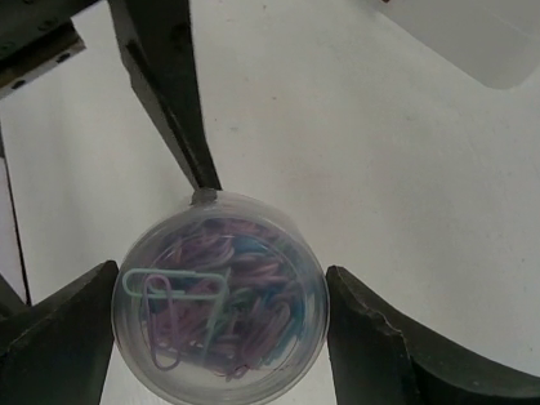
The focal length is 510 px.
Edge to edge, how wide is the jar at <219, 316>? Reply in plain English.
Maybe 0.060 m.

